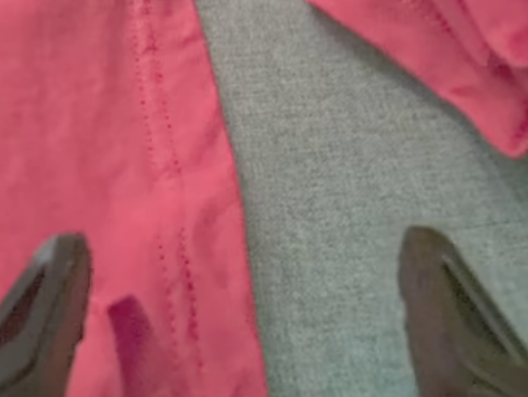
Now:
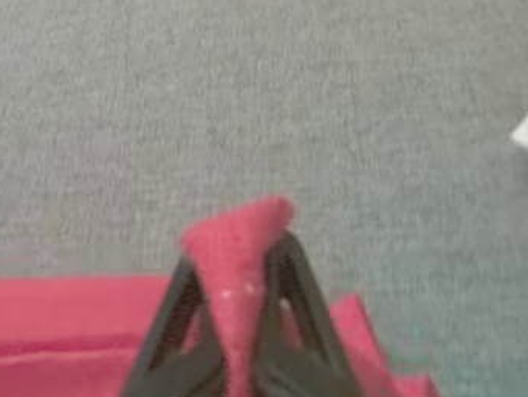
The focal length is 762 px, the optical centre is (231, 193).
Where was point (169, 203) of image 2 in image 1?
out of view
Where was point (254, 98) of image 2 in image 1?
out of view
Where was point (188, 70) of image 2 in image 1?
out of view
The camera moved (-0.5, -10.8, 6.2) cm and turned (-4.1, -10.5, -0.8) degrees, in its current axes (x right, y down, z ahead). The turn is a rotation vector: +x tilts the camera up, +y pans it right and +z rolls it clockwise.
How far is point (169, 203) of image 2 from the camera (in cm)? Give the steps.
In image 1: out of view, so can't triangulate
Depth: about 17.5 cm
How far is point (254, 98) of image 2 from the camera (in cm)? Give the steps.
In image 1: out of view, so can't triangulate
Depth: about 19.0 cm
